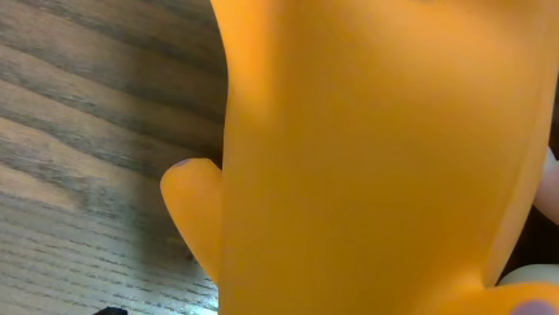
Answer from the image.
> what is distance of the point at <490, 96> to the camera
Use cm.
6.6
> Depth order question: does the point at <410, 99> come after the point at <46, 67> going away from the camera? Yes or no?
no
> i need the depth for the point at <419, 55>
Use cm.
6.8
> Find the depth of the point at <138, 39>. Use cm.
12.2
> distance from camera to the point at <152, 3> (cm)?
12.0
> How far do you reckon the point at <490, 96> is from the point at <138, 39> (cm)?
9.4
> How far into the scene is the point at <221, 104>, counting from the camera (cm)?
12.2
